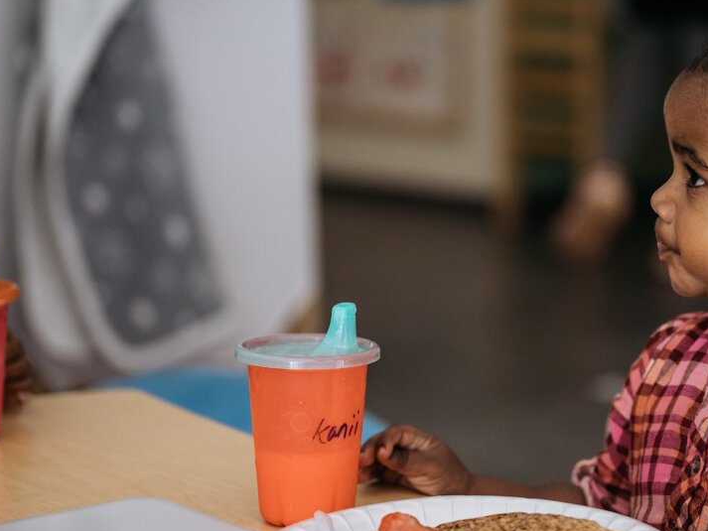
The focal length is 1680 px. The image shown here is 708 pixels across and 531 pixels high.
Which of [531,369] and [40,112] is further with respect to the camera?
[531,369]

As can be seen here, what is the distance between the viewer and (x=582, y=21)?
610 centimetres

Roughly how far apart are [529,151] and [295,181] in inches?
137

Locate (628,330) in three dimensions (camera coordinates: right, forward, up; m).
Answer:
(0.73, 4.45, -0.17)

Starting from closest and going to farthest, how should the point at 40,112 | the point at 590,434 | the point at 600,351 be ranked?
the point at 40,112 → the point at 590,434 → the point at 600,351

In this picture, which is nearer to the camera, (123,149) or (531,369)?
(123,149)

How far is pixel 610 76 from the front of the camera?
20.4 feet

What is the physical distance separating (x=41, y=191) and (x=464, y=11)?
3.74m

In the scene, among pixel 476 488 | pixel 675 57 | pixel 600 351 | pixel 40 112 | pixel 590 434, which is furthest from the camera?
pixel 675 57

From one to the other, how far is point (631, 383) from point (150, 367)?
182 centimetres

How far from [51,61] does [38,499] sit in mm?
1812

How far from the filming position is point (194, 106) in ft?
10.00

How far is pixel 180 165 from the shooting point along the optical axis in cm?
306

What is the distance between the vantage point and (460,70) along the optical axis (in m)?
6.57

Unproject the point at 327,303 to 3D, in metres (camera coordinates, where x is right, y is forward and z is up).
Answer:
(-0.07, 4.81, -0.11)

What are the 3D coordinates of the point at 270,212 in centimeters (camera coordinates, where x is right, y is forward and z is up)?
(-15, 316, 10)

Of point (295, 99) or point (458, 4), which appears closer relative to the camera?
point (295, 99)

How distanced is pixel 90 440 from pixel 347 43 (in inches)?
230

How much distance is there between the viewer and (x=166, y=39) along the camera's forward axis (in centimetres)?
299

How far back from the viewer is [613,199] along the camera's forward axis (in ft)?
16.6

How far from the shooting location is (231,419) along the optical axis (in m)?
2.28

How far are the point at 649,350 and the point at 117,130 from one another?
1769 mm

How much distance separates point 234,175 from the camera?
3115mm
